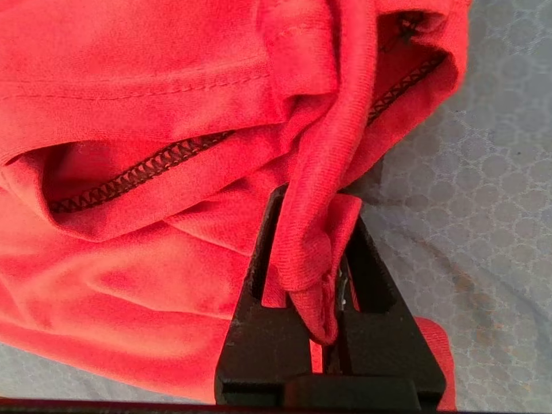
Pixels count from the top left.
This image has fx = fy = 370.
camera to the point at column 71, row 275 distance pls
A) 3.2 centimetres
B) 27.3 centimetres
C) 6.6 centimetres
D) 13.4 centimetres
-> D
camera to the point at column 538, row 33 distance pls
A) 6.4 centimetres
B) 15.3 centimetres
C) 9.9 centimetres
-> C
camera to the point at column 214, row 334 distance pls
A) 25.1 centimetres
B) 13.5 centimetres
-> B
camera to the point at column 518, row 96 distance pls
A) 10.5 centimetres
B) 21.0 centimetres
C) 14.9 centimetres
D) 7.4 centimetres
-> A
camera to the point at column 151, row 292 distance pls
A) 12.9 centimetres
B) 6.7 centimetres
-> A
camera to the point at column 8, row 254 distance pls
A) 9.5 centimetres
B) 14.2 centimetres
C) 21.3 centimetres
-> B
